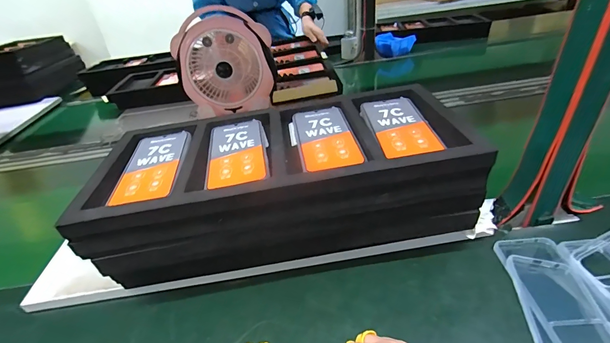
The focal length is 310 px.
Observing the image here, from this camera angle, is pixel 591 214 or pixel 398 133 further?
pixel 591 214

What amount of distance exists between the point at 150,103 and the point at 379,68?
88.8 centimetres

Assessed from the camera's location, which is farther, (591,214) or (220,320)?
(591,214)

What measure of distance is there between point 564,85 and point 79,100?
4.949 ft

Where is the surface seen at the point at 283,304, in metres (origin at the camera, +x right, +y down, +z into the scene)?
(-0.029, 0.176, 0.411)

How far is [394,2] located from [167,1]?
5.103 feet

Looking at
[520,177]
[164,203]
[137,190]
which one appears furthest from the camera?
[520,177]

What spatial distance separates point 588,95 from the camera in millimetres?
350

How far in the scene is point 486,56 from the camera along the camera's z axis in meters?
1.330

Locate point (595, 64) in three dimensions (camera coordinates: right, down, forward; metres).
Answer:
(0.305, -0.112, 0.328)

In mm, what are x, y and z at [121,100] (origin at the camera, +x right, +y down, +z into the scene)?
(-598, -231, 1018)

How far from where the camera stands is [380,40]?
124.3cm

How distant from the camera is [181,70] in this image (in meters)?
0.791

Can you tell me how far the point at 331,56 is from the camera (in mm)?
1322

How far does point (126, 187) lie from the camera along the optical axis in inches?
15.22

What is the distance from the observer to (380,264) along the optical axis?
44.7 centimetres

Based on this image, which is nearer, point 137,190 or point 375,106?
point 137,190

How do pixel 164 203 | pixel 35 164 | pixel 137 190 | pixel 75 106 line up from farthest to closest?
pixel 75 106 > pixel 35 164 > pixel 137 190 > pixel 164 203

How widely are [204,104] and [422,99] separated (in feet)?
1.925

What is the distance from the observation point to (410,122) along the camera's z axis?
0.432 metres

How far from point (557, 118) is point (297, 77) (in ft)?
2.457

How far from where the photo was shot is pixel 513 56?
1.251 meters

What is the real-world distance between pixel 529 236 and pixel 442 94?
567mm
